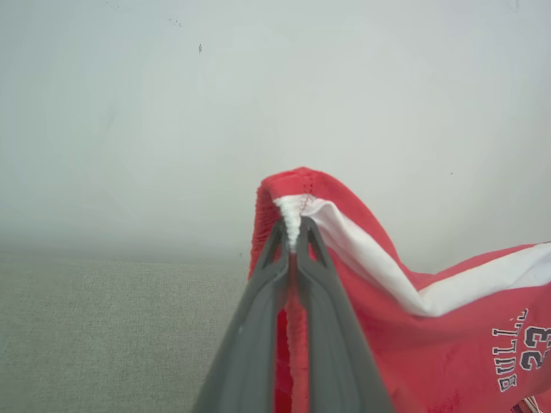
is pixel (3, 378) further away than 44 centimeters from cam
No

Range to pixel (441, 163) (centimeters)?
About 55.7 centimeters

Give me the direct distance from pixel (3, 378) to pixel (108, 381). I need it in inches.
About 2.8 inches

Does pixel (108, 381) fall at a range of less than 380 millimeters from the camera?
Yes

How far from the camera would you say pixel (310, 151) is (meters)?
About 0.480 meters

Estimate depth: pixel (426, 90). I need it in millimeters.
About 461 millimeters

